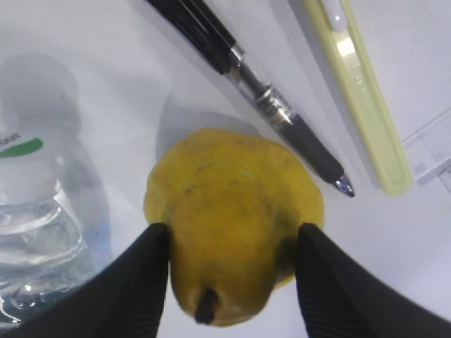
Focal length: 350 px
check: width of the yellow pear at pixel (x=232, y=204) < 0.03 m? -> Nope
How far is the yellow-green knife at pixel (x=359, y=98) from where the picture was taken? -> 15.2 cm
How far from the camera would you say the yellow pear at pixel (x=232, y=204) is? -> 11.0 cm
